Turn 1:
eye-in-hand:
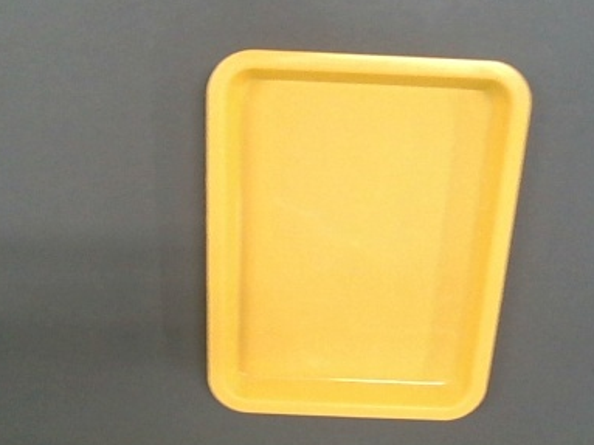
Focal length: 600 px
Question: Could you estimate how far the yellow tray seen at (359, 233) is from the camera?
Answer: 0.554 m.

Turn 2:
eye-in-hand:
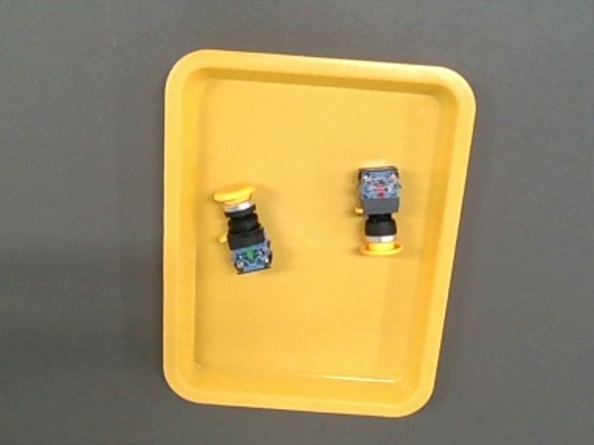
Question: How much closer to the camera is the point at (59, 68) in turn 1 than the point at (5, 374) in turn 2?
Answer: 0.087 m.

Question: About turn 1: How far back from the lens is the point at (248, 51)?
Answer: 0.491 m.

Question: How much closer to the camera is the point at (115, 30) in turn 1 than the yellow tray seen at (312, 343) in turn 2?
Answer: 0.082 m.

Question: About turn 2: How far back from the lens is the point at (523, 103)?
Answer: 0.544 m.

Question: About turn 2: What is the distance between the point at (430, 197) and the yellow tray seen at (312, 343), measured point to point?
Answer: 0.183 m.

